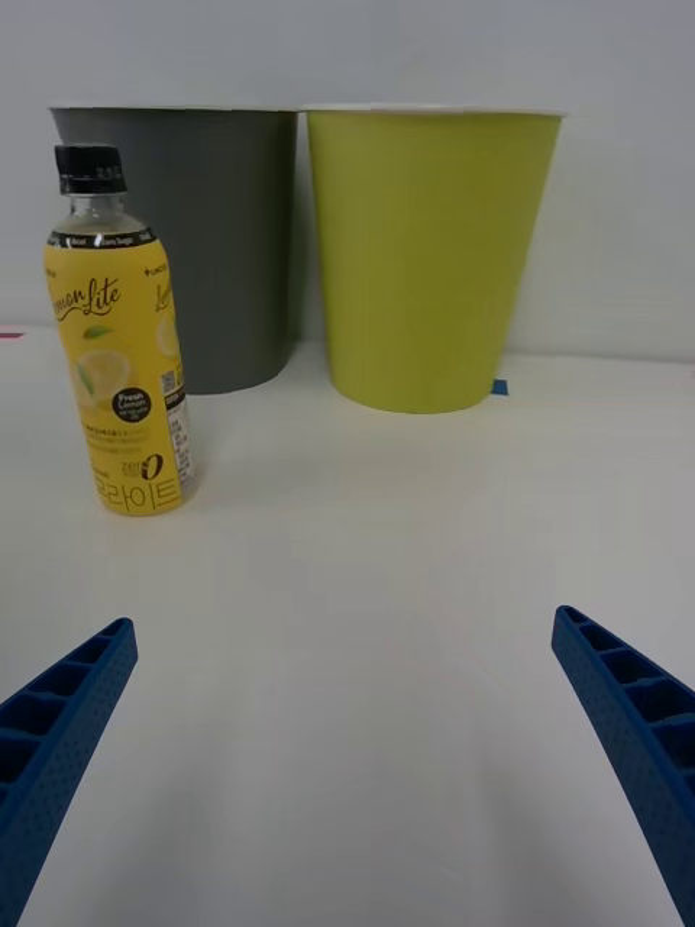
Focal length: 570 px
### How wide does the hand have to open to take the bottle near [123, 348]? I need it in centimetres. Digits only.
6.2

### Say the depth of the bottle near [123, 348]. I need it in centimetres. Digits only.
30.0

### Find the depth of the gray bin near [216, 246]. I need it in centimetres. Digits only.
45.0

### Could you estimate how far the light green bin near [426, 261] is from the camera? I need it in centimetres. Digits only.
41.9

